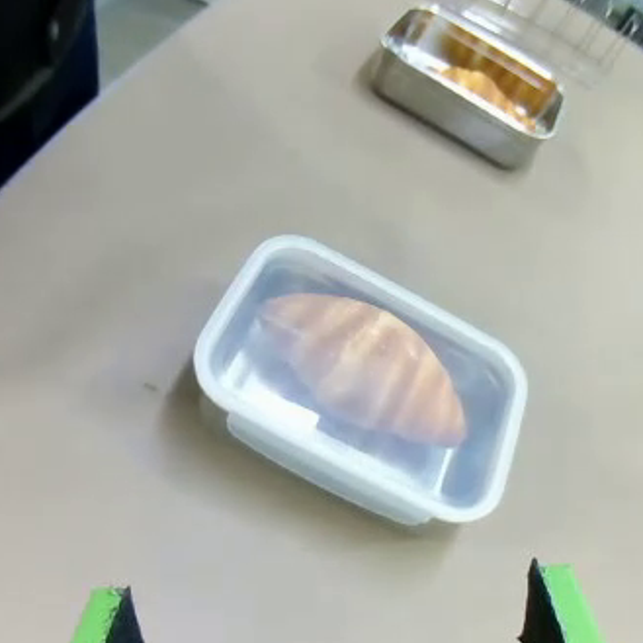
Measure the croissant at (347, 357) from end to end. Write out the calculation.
True span: about 13.9 cm
Edge pixels: (258, 317), (462, 410)
Apparent span = sqrt((462 - 258)^2 + (410 - 317)^2) = 224 px
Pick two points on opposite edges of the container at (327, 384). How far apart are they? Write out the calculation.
True span: about 19.3 cm
Edge pixels: (216, 309), (509, 466)
Apparent span = sqrt((509 - 216)^2 + (466 - 309)^2) = 332 px
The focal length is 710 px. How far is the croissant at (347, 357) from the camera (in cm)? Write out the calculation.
Distance = focal length * true span / apparent span = 710 * 13.9 / 224 = 44.1 cm
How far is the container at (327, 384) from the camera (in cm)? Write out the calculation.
Distance = focal length * true span / apparent span = 710 * 19.3 / 332 = 41.3 cm
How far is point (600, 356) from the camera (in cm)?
56.1
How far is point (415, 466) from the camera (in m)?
0.422
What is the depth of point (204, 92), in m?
0.568
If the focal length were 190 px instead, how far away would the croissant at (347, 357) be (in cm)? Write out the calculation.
Distance = focal length * true span / apparent span = 190 * 13.9 / 224 = 11.8 cm
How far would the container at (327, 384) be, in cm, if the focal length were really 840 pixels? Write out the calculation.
Distance = focal length * true span / apparent span = 840 * 19.3 / 332 = 48.8 cm
